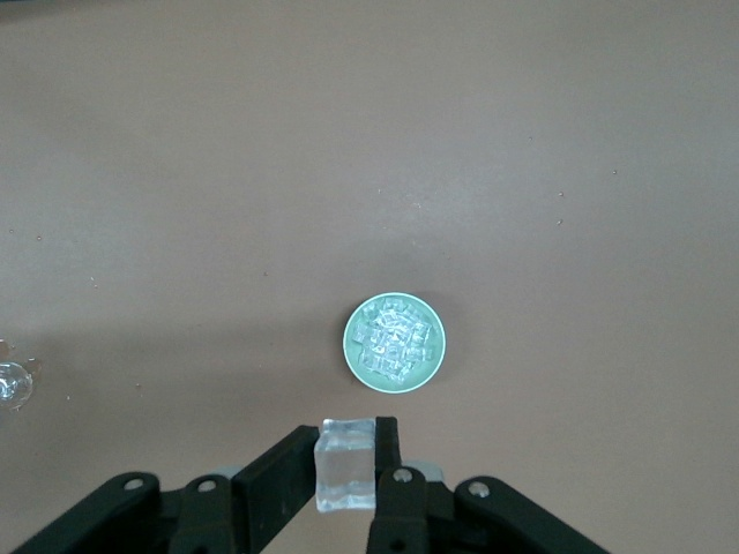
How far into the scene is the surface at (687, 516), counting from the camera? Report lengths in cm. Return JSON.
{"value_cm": 65.9}
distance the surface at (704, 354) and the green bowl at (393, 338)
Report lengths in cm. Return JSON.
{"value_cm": 45.6}
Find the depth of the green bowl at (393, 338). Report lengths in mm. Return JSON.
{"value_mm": 596}
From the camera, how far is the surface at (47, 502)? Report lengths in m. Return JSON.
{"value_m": 0.662}
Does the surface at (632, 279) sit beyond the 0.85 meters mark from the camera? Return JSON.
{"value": false}
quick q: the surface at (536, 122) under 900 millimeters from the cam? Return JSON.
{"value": true}
